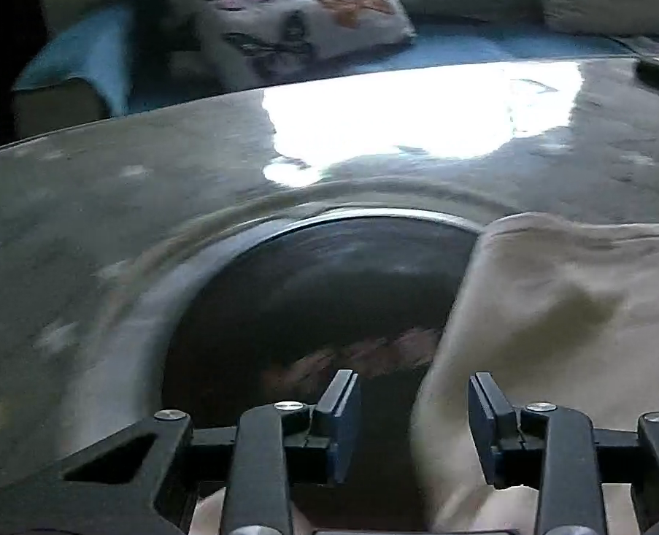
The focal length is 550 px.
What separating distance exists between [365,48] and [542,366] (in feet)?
4.46

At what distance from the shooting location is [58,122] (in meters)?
1.08

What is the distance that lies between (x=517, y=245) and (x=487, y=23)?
65.83 inches

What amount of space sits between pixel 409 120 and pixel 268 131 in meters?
0.12

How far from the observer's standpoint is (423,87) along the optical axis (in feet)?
1.66

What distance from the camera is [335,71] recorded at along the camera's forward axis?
1393mm

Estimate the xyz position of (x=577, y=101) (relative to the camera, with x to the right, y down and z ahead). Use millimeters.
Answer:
(238, -164, 474)

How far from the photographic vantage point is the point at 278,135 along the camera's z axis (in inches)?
17.67

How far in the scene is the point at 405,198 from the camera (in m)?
0.37

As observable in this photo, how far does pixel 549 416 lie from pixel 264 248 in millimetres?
262

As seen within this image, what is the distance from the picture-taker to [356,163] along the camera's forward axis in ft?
1.34

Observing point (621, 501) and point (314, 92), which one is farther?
point (314, 92)

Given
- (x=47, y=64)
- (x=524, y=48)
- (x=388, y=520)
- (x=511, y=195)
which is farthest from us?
(x=524, y=48)

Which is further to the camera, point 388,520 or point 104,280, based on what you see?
point 104,280

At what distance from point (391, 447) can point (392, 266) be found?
0.12 metres

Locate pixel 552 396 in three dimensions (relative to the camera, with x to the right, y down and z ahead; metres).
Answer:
(0.104, 0.062, 0.237)

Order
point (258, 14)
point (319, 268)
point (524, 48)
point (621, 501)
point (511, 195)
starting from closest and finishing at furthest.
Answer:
point (621, 501), point (319, 268), point (511, 195), point (258, 14), point (524, 48)

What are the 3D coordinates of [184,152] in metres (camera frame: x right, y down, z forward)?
(-0.124, -0.094, 0.441)

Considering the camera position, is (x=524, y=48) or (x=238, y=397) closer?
(x=238, y=397)

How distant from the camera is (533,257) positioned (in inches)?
12.13

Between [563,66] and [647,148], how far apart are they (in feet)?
0.62

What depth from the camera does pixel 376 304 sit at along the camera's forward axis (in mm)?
300

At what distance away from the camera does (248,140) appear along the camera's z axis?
44.6 centimetres
